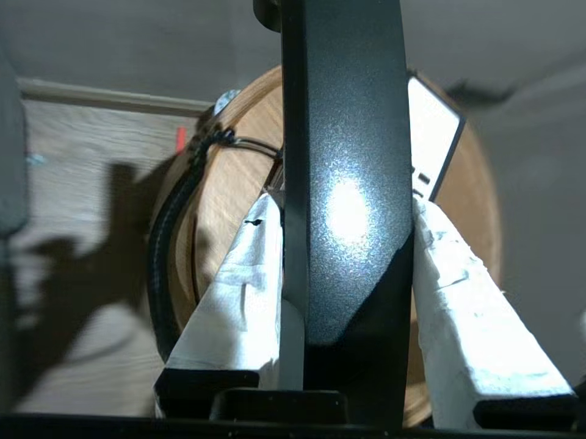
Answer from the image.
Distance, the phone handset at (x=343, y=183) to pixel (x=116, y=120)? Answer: 84.8 centimetres
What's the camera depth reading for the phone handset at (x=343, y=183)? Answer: 9.4 centimetres
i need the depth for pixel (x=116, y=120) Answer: 83.0 centimetres
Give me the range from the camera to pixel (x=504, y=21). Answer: 49.3 centimetres
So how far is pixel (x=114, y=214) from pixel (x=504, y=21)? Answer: 76.8 centimetres
